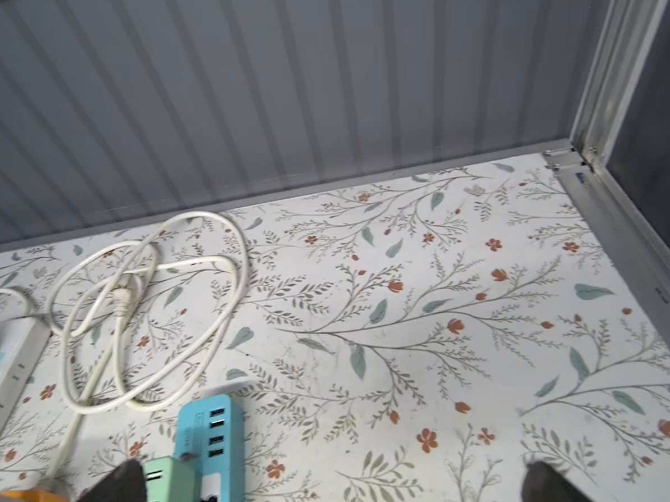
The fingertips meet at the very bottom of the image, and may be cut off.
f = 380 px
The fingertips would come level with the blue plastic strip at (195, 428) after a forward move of 17.1 centimetres.
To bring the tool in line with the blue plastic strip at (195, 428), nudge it left.
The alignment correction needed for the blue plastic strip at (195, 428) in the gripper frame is 12.4 centimetres left and 17.3 centimetres down.
